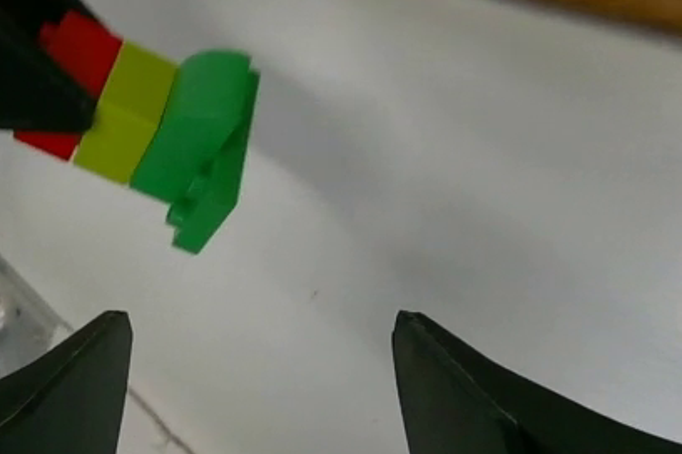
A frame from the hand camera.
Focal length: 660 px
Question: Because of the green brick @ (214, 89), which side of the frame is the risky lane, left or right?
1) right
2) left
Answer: 2) left

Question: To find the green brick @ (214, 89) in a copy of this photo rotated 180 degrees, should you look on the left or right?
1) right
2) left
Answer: 1) right

